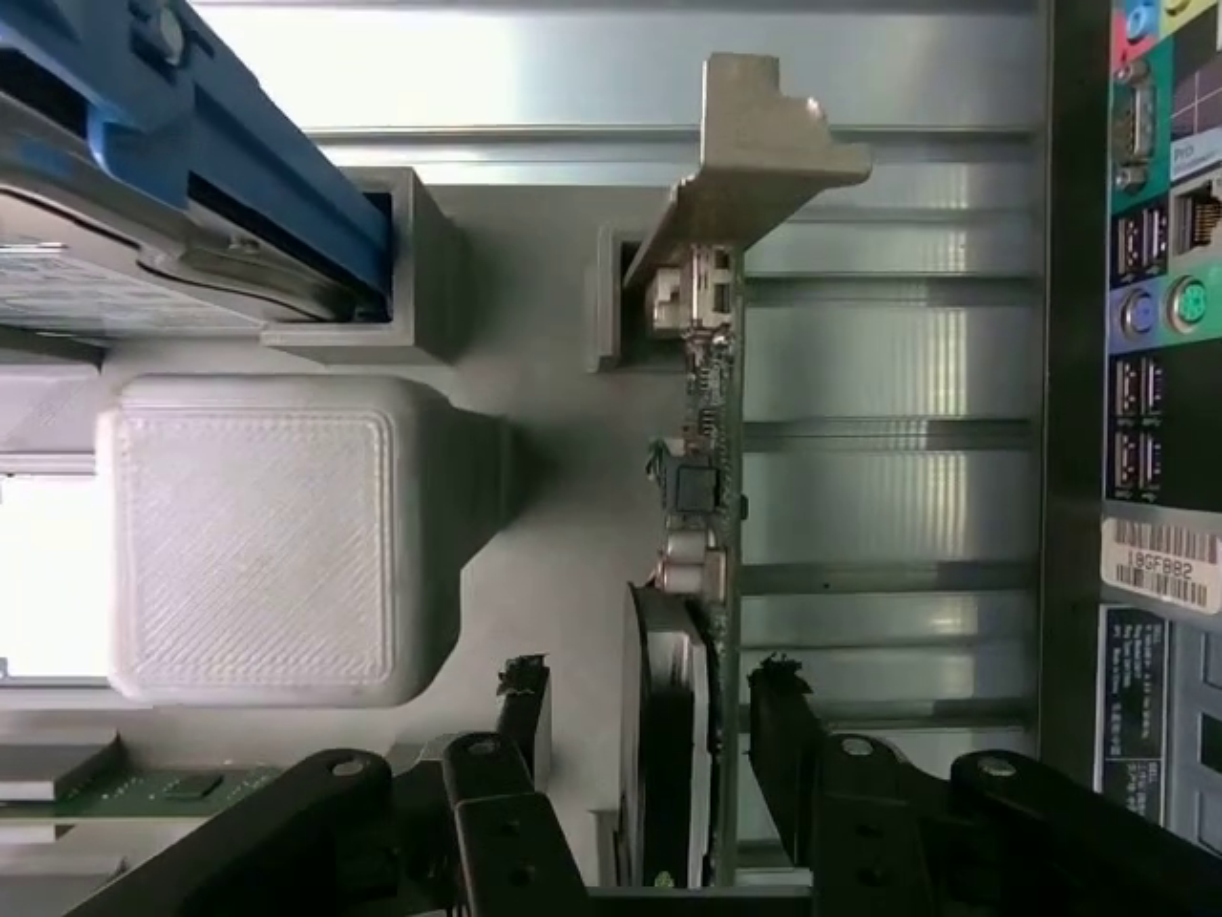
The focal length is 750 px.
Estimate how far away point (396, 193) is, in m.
0.160
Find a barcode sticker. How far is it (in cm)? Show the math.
Position in the image: (1169, 564)
Edges: (1153, 597), (1172, 526)
Apparent size = √((1172 - 1153)² + (597 - 526)²) = 73 px
Real size ≈ 1.7 cm
Distance from the camera = focal length × real size / apparent size = 750 × 1.7 / 73 = 17.5 cm
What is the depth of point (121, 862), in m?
0.203
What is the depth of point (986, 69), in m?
0.200
